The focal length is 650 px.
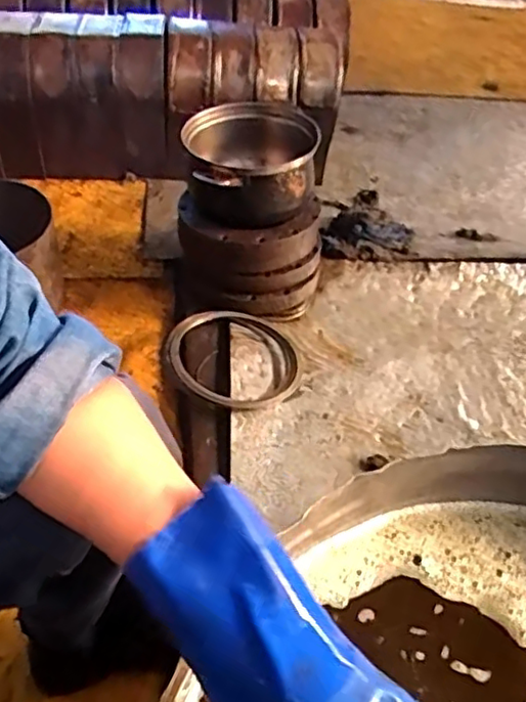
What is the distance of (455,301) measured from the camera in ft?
3.861

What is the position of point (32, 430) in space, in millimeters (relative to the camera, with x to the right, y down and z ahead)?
(-119, 41, 330)

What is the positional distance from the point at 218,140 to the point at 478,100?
1.092 m

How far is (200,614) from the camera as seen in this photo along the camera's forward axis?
32.8cm

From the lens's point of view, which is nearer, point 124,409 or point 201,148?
point 124,409

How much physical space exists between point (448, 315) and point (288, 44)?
0.698 m

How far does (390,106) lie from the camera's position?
1.826 m

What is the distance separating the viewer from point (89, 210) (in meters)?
1.360

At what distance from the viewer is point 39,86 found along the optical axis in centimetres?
137.8

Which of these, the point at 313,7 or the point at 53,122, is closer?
the point at 53,122

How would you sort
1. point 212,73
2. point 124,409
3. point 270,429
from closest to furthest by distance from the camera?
1. point 124,409
2. point 270,429
3. point 212,73

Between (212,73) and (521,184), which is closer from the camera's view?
(212,73)

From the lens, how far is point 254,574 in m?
0.323

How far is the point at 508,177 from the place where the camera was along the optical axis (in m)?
1.527

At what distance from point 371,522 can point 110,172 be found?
1.129 m

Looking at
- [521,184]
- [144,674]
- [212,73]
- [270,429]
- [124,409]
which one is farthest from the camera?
[521,184]

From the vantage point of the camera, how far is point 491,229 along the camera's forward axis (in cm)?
134.3

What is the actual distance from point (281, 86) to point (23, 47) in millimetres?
542

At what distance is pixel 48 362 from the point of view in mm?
332

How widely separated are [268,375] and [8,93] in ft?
2.721

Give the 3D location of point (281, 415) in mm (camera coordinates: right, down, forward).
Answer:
(27, 96, 955)

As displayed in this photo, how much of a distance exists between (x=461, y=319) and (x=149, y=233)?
23.91 inches

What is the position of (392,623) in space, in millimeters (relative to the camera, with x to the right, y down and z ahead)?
(98, 208, 496)
